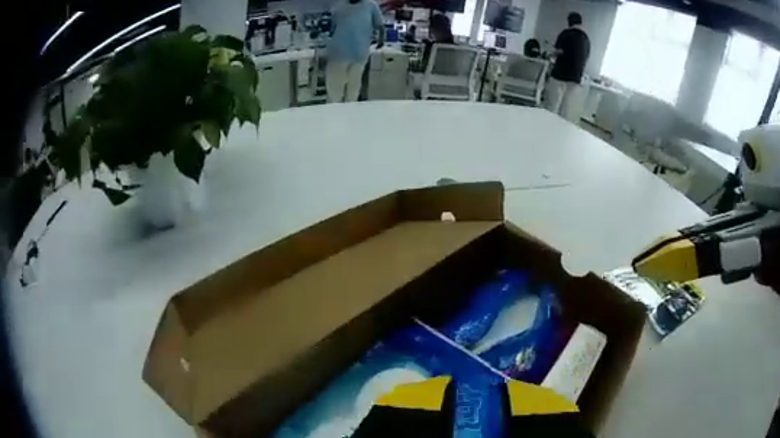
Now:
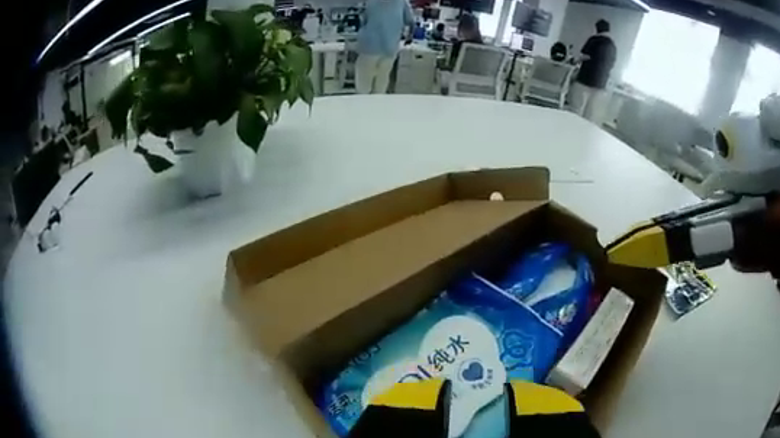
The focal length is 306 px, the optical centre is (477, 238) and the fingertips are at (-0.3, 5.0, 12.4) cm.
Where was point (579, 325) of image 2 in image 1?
[543, 369]
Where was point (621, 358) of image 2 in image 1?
[594, 403]
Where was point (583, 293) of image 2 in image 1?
[545, 332]
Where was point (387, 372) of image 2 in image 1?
[324, 428]
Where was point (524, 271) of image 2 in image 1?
[479, 305]
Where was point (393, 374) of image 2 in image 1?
[332, 430]
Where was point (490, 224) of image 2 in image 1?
[442, 249]
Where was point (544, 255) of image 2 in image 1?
[502, 285]
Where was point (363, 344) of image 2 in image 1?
[297, 400]
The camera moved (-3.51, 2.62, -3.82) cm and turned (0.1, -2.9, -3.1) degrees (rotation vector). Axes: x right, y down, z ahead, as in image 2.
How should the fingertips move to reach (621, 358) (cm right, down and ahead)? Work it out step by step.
In image 1: (594, 403)
Lens distortion: too large to triangulate
Depth ≈ 20.9 cm
Right of the camera ≈ 11.3 cm
Down from the camera ≈ 9.5 cm
Offset = (right, down, depth) - fingertips = (11.3, 9.5, 20.9) - (-0.3, 5.0, 12.4) = (11.6, 4.5, 8.5) cm
Between the fingers? no
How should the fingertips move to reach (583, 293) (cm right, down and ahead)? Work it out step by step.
In image 1: (545, 332)
Lens distortion: small
With the camera's turn undone = (545, 332) rotated by (-0.1, 2.9, 3.1) degrees = (556, 338)
Shift in y = 338 - 293 = 45 px
Pixels from centre = 338 - 238 = 100 px
Depth = (focal length × move down - pixels from centre × move ahead) / shift = (306 × 2.62 - 100 × (-3.82)) / 45 = (801.72 - (-382)) / 45 = 1183.72 / 45 = 26.3 cm
Right of the camera ≈ 9.5 cm
Down from the camera ≈ 5.0 cm
Offset = (right, down, depth) - fingertips = (9.5, 5.0, 26.3) - (-0.3, 5.0, 12.4) = (9.8, 0.0, 13.9) cm
Between the fingers? no
